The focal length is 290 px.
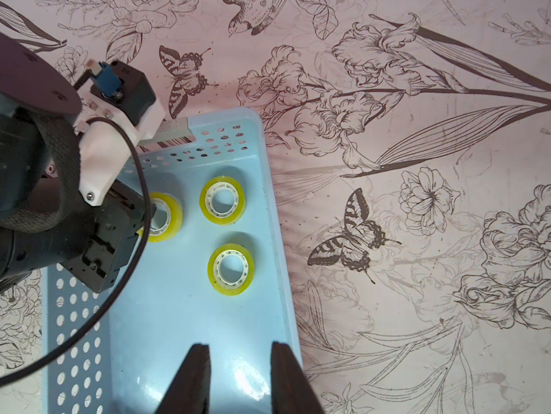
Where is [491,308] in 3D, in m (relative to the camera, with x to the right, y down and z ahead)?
(0.197, 0.087, 0.299)

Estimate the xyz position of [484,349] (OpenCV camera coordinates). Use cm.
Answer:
(18.7, 12.0, 29.4)

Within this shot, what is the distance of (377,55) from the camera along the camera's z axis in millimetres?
341

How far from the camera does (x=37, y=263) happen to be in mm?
148

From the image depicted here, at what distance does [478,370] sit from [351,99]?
27.2cm

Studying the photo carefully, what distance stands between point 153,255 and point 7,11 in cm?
41.9

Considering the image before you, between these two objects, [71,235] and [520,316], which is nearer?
[71,235]

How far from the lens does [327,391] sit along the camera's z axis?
29.2 centimetres

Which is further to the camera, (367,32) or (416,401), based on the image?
(367,32)

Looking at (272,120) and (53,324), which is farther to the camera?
(272,120)

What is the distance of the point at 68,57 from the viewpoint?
0.358m

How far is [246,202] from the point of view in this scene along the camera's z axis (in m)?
0.320

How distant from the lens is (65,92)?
10.9 cm

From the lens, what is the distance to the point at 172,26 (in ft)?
1.174

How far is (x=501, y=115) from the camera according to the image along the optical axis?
32.5cm

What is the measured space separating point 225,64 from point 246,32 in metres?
0.048

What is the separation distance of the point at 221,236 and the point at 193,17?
0.878ft

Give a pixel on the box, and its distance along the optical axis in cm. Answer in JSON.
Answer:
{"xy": [174, 323], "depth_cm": 30.4}
